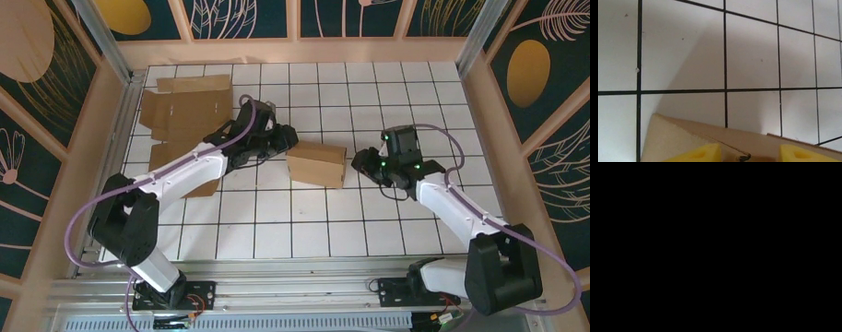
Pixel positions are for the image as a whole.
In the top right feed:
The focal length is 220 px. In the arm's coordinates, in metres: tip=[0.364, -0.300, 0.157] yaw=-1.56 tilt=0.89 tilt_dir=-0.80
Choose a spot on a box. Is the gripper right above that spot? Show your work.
Box: at (680, 134)
Going straight down, the gripper lands at: (748, 154)
Error right in the picture ≈ 0.001 m
Error up in the picture ≈ 0.000 m
Picture right, in the arm's axes = (cos(yaw), sin(yaw)) = (cos(-1.56), sin(-1.56)) = (0.011, -1.000)
Picture up, in the arm's axes = (-sin(yaw), cos(yaw)) = (1.000, 0.011)
Move = error right · picture right + error up · picture up = 0.001 · (0.011, -1.000) + 0.000 · (1.000, 0.011) = (0.000, -0.001) m
Goal = tip + move = (0.364, -0.300) + (0.000, -0.001) = (0.364, -0.301) m
Distance to move = √(0.000² + (-0.001)²) = 0.001 m
Lined up (within 0.02 m)? 0.001 < 0.02, so yes
